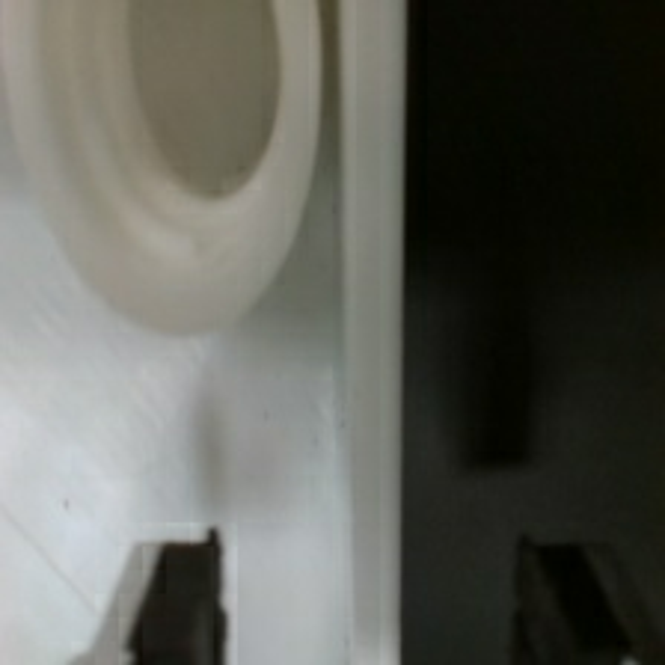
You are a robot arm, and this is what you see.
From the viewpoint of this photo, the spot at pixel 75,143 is 0.085 m away.
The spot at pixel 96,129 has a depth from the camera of 0.086 m.
